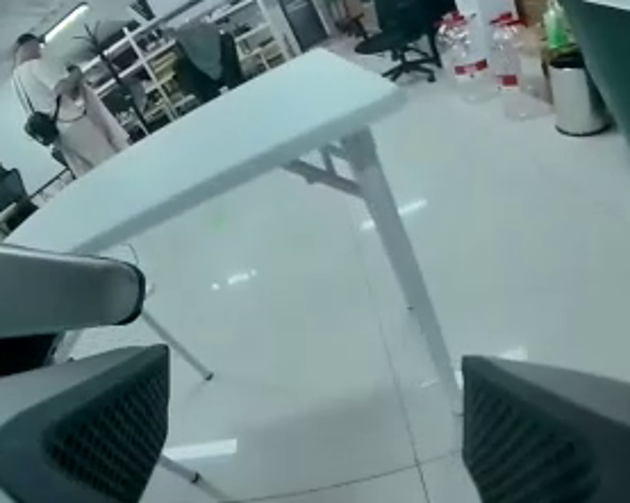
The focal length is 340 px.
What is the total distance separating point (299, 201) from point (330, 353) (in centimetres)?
97.4

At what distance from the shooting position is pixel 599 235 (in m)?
0.811

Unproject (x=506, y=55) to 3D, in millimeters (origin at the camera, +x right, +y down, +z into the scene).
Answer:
(876, -857, 1273)

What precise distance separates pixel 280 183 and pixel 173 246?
2.506 feet

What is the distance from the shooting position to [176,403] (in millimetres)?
1050

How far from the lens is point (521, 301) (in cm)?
81.1

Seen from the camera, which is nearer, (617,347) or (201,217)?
(617,347)

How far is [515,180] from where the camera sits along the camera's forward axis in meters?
1.135

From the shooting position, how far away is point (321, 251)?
4.431 ft

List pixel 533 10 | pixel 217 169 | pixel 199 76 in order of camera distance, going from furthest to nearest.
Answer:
pixel 199 76 → pixel 533 10 → pixel 217 169

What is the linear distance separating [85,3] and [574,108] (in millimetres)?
5267

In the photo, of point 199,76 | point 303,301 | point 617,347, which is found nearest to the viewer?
point 617,347

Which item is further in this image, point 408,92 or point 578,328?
point 408,92

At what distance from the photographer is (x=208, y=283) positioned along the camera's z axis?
1532mm

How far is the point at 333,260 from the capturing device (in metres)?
1.274

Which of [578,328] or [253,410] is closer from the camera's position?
[578,328]

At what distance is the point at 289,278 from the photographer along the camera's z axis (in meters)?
1.302

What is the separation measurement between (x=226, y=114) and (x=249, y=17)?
4652 mm

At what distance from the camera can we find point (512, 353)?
728 mm

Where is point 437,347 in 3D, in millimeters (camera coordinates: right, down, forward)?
(202, 162, 555)

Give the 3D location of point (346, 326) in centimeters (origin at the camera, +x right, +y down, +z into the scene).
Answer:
(9.3, 22.3, 101.8)

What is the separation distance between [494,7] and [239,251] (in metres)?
2.028

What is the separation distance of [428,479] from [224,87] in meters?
2.479
